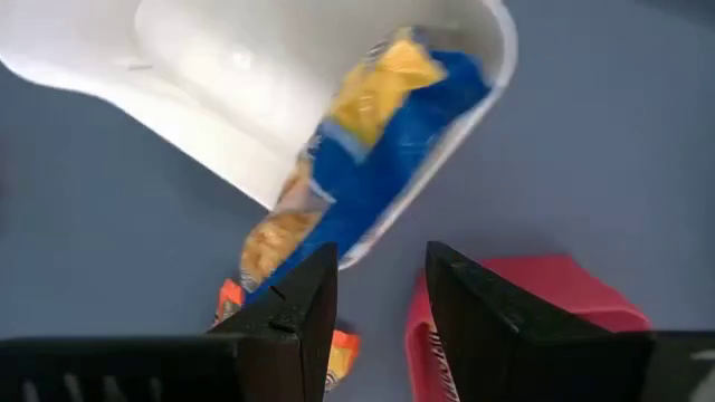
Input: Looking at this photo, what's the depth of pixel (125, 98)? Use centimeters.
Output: 18.9 cm
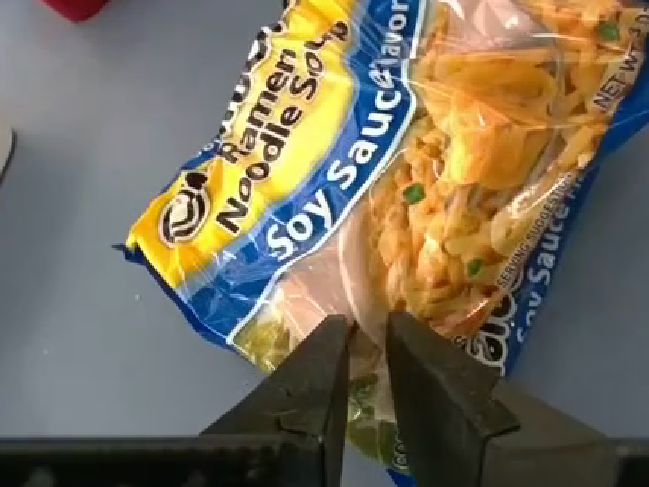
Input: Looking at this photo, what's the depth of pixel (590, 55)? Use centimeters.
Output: 9.9 cm
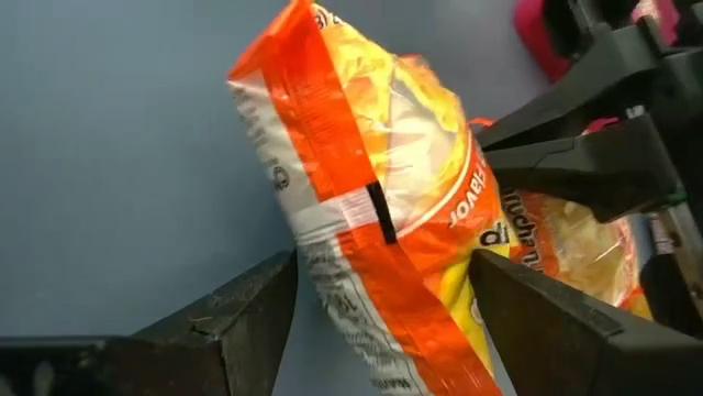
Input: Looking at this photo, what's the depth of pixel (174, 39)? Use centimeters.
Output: 11.7 cm
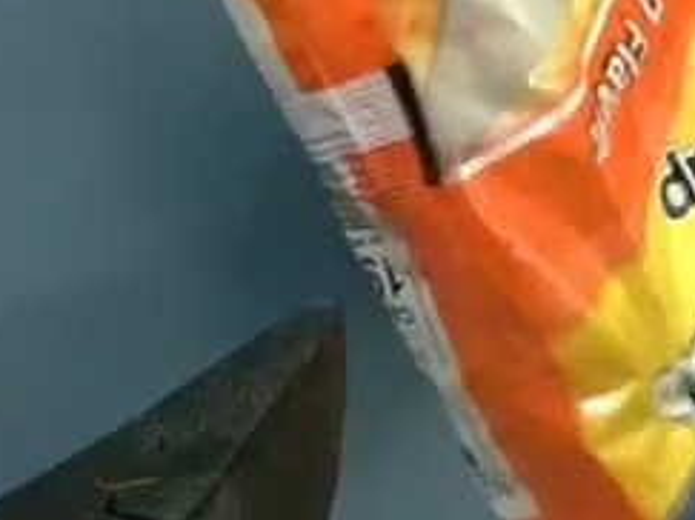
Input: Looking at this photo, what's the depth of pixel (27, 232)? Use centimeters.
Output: 13.6 cm
